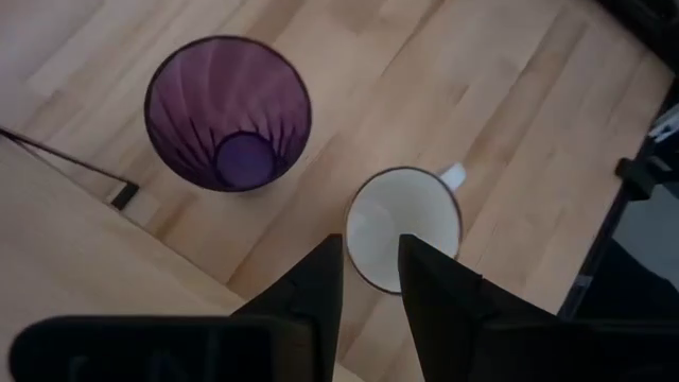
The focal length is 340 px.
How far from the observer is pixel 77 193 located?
17.8cm

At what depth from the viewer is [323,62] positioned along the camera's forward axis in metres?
0.36

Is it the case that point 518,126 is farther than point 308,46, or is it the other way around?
point 518,126

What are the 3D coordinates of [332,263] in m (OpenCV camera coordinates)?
(-0.002, 0.017, 0.083)

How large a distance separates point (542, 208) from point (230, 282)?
1.210 ft

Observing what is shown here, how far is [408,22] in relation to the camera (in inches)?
15.54

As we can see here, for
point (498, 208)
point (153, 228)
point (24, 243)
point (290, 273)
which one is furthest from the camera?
point (498, 208)

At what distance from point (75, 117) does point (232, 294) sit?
246 mm

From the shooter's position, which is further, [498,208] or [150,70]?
[498,208]

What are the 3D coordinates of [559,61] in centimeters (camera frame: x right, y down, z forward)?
(28.5, -17.4, 44.4)

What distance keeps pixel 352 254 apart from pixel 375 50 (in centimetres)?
24.8

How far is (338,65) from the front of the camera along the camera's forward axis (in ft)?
1.21

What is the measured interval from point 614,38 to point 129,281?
2.057 ft

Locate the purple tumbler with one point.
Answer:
(228, 110)

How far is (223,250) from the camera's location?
0.32 m

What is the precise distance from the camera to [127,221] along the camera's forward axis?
0.18m

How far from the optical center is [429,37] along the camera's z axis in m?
0.40

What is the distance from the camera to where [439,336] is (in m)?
0.07
